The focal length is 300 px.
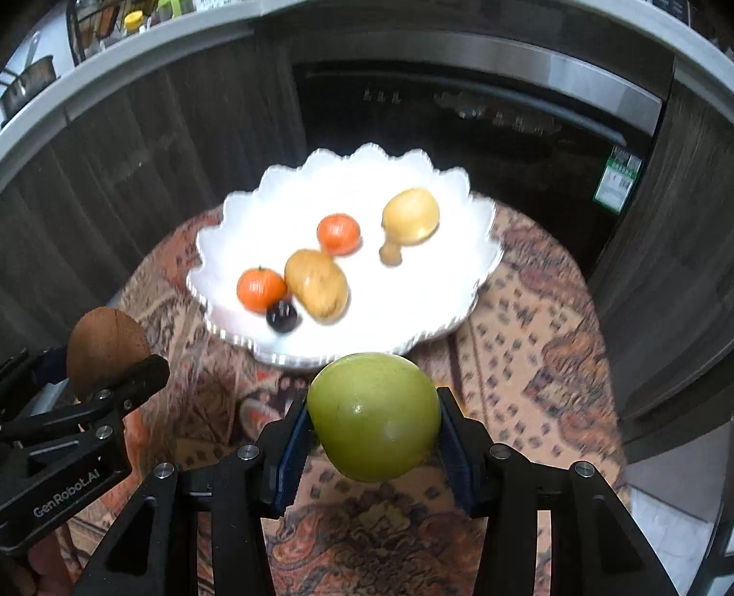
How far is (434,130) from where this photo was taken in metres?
0.391

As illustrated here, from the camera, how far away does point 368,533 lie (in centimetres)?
15.6

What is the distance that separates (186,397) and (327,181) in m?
0.286

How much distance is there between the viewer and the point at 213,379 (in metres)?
0.240

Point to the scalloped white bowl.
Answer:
(446, 303)

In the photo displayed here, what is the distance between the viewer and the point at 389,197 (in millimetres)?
336

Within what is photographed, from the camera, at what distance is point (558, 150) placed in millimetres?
289

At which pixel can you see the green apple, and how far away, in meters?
[374, 419], 0.083 meters

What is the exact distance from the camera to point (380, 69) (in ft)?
1.181

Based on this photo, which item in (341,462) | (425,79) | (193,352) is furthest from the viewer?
(425,79)

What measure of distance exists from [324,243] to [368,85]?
1.007 feet

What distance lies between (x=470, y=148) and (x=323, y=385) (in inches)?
16.22

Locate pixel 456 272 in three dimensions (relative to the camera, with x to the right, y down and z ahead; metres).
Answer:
(0.078, -0.023, 0.254)

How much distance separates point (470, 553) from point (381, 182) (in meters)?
0.373

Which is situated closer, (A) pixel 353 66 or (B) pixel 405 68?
(B) pixel 405 68

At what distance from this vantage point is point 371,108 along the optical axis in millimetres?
425

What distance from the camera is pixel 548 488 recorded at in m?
0.056

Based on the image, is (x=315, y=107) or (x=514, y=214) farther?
(x=315, y=107)

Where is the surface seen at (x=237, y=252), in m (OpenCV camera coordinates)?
(-0.138, -0.050, 0.294)
